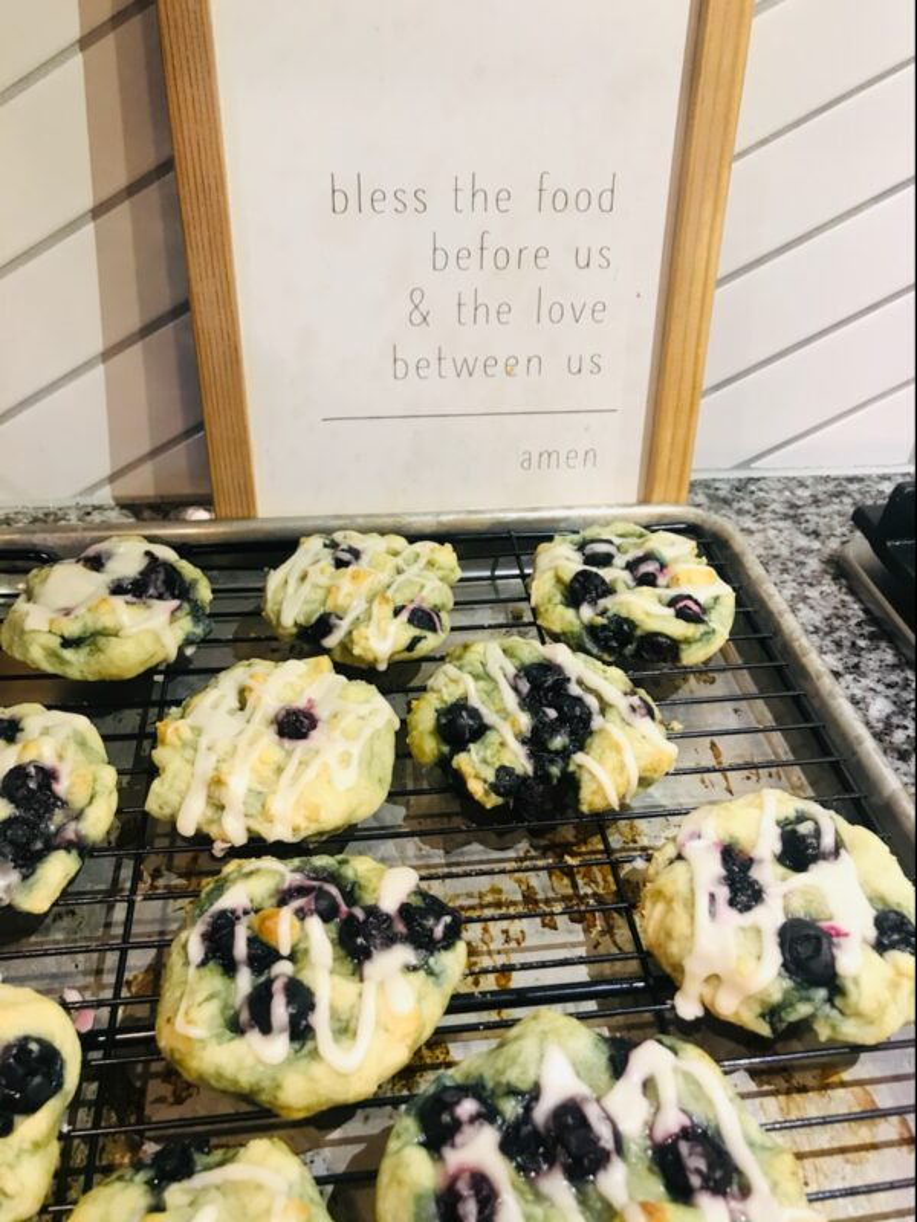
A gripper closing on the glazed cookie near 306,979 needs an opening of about 7.6 cm.
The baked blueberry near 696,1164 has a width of 1.6 cm.
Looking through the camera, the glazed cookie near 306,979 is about 34.4 cm away.
